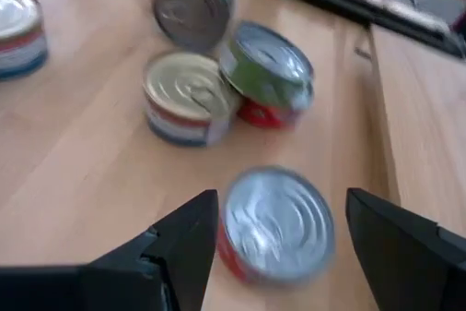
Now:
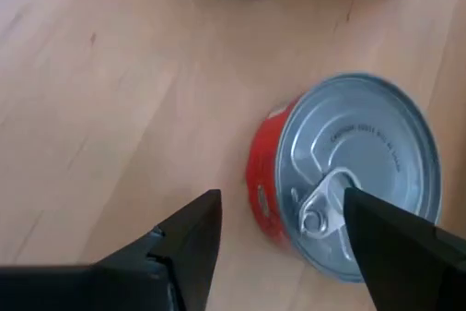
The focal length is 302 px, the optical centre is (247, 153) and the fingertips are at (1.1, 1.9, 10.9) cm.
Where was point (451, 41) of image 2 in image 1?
[335, 147]
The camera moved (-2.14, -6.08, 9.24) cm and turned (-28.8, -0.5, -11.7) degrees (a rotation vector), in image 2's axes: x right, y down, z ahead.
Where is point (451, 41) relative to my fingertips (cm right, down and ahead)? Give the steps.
In image 1: (335, 147)
Lens distortion: small
With the camera's turn undone = (335, 147) rotated by (28.8, 0.5, 11.7) degrees = (366, 3)
Shift in x = 366 - 451 = -85 px
Pixels from centre = 366 - 247 = 119 px
Depth = (focal length * move right - pixels from centre * move ahead) / shift = (302 * (-2.14) - 119 * 9.24) / (-85) = (-646.28 - 1099.56) / (-85) = -1745.84 / (-85) = 20.5 cm
Right of the camera: about 14.0 cm
Down from the camera: about -7.8 cm
From the fingertips = (right, down, depth) - fingertips = (14.0, -7.8, 20.5) - (1.1, 1.9, 10.9) = (12.9, -9.7, 9.6) cm
Between the fingers? no
